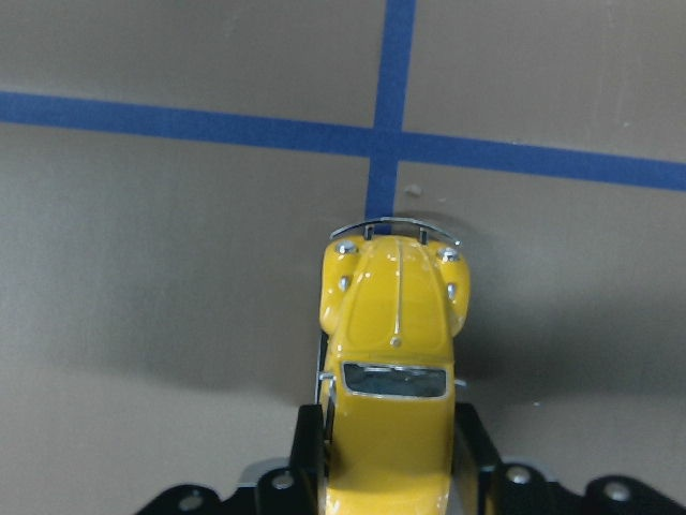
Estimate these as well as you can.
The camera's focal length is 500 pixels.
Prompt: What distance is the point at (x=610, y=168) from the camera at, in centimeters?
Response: 17.8cm

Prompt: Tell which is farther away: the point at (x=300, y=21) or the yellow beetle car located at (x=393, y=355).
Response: The point at (x=300, y=21)

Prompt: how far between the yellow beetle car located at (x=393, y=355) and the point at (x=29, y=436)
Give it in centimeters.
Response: 13.9cm

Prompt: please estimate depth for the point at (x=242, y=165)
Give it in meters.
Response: 0.172m

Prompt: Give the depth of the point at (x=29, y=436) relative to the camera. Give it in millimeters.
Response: 180mm

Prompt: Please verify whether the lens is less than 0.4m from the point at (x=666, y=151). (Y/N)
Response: Y

